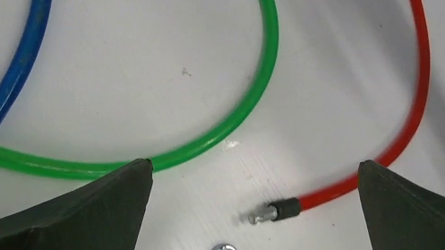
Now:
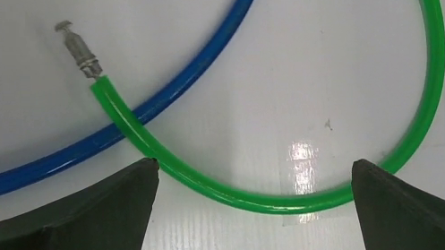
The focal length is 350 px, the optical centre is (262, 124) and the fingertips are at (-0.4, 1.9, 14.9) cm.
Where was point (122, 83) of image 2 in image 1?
out of view
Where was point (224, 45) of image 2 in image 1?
[41, 37]
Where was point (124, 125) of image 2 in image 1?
out of view
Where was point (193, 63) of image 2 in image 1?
[14, 63]
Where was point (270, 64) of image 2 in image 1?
[101, 38]
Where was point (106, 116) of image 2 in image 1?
out of view
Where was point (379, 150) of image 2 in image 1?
[244, 76]
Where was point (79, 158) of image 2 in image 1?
out of view
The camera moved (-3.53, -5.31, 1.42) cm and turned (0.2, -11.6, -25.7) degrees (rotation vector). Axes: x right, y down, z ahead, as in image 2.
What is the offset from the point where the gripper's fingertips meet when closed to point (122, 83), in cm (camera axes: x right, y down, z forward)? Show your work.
In image 1: out of view, so can't triangulate
Depth by eye ≈ 22.2 cm
Right of the camera = (x - centre x) * depth / focal length = (122 - 262) * 22.2 / 350 = -8.9 cm
Down from the camera = (y - centre y) * depth / focal length = (83 - 124) * 22.2 / 350 = -2.6 cm
Offset = (right, down, depth) - fingertips = (-8.9, -2.6, 22.2) - (-0.4, 1.9, 14.9) = (-8.5, -4.5, 7.3) cm
Would closing now pinch that exact spot? no
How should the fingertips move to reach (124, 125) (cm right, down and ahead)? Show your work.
In image 1: out of view, so can't triangulate
Depth by eye ≈ 20.3 cm
Right of the camera = (x - centre x) * depth / focal length = (124 - 262) * 20.3 / 350 = -8.0 cm
Down from the camera = (y - centre y) * depth / focal length = (125 - 124) * 20.3 / 350 = 0.1 cm
Offset = (right, down, depth) - fingertips = (-8.0, 0.1, 20.3) - (-0.4, 1.9, 14.9) = (-7.6, -1.8, 5.4) cm
Would closing now pinch that exact spot? no
